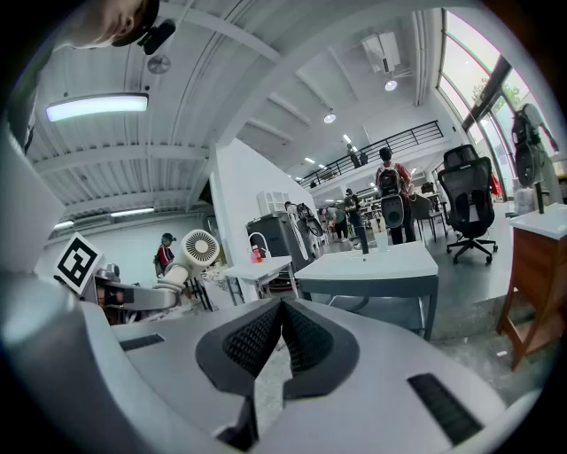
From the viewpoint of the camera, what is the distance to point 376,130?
4.577 metres

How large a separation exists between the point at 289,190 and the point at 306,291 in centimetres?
357.7

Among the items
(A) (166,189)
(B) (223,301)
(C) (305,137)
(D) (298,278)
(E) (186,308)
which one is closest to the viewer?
(D) (298,278)

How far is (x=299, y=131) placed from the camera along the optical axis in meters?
5.819

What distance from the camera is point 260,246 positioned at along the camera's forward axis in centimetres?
178.9

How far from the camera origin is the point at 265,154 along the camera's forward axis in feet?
21.383

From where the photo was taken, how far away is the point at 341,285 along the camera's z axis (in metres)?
0.619

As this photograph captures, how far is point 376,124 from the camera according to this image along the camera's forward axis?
173.83 inches

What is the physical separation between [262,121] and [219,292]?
6.224 metres

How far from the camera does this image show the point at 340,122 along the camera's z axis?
5088 millimetres

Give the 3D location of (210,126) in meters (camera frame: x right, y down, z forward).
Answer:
(-1.109, -1.530, 1.567)

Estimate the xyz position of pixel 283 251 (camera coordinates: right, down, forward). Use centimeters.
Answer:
(-0.7, 29.0, 167.6)

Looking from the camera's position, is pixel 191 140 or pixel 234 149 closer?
pixel 191 140

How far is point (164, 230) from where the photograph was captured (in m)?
3.361

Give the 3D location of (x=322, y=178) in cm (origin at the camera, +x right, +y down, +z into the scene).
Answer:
(193.6, -257.4, 654.6)

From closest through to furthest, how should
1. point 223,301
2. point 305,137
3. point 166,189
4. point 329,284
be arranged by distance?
1. point 329,284
2. point 223,301
3. point 166,189
4. point 305,137

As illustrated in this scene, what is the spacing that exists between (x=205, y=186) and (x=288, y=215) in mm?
2573

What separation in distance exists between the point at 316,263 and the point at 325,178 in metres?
6.470

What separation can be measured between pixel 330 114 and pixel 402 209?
484.0cm

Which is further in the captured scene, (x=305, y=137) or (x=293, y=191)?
(x=305, y=137)

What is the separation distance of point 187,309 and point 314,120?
810.4 cm

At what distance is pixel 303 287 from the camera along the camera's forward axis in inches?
30.23
